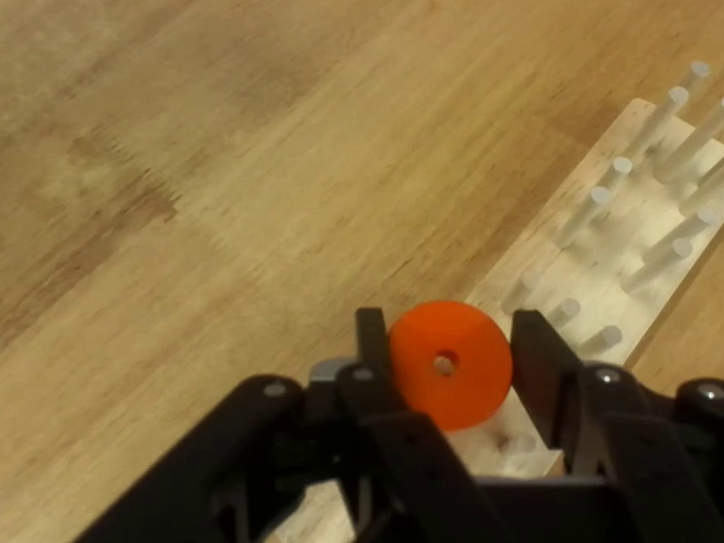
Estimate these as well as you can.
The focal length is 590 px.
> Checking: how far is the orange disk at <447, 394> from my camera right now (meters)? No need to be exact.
0.17m.
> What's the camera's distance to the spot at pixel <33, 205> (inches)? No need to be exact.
About 9in from the camera.
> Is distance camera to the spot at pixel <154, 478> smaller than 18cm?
yep
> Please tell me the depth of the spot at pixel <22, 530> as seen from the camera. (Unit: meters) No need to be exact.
It's 0.19m away.
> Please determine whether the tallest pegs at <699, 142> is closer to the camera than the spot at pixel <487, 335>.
nope
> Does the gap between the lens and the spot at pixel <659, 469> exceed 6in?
nope
